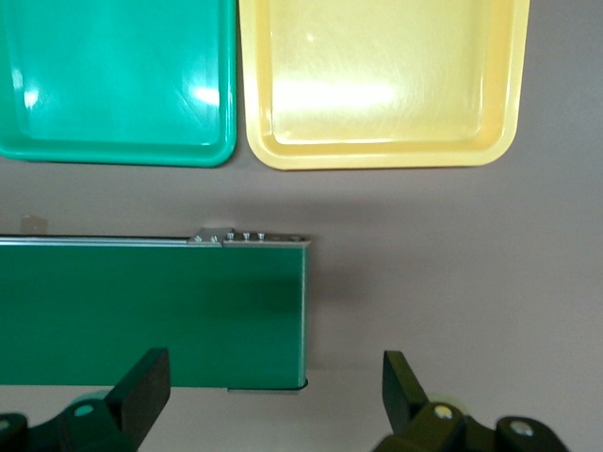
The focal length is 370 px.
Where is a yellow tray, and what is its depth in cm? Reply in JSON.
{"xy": [359, 84], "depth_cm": 37.1}
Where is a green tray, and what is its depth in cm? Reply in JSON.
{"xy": [109, 80], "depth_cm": 37.1}
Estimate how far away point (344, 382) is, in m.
0.446
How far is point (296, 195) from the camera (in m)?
0.397
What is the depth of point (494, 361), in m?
0.439
